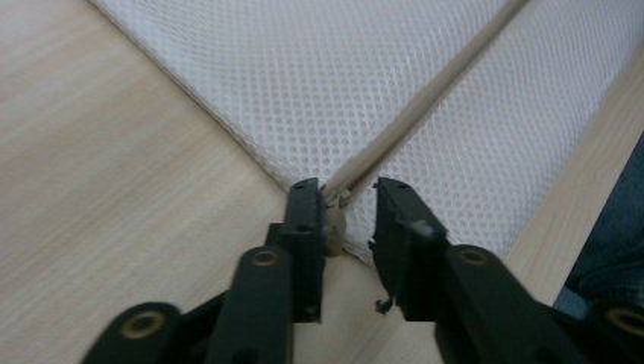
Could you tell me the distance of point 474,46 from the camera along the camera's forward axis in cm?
18.7

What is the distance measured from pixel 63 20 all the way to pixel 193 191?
0.101m

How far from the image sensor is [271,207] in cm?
14.1

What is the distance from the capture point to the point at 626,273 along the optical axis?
0.782 ft

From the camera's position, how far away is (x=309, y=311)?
0.257ft

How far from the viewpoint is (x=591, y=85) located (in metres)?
0.198

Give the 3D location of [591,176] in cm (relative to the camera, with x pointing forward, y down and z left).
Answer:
(17.8, -0.3, -14.7)

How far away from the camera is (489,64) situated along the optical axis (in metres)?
0.187

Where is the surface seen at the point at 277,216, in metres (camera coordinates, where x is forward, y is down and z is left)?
(0.141, 0.014, 0.019)

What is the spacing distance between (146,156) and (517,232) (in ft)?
0.563

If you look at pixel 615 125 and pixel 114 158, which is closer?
pixel 114 158

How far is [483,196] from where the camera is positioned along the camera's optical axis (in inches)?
6.19

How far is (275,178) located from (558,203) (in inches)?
5.64

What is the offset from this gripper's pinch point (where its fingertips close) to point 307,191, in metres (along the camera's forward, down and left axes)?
(-0.018, -0.005, 0.014)

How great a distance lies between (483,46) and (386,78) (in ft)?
0.231

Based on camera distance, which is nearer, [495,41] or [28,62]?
[28,62]

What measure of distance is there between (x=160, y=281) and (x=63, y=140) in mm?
72

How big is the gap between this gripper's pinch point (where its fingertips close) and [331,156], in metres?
0.035

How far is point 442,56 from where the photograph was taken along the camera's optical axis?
0.585 ft

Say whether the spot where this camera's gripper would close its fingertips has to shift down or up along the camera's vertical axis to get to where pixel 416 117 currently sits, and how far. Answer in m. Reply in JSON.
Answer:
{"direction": "up", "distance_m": 0.040}

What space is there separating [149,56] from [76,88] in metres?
0.034

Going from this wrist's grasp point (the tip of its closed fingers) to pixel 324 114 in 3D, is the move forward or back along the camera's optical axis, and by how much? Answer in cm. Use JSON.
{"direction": "forward", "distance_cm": 4.3}

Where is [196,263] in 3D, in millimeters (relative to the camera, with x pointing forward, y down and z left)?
(129, 32, 49)

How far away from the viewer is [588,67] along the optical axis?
0.201 meters

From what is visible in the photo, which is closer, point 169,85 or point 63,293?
point 63,293
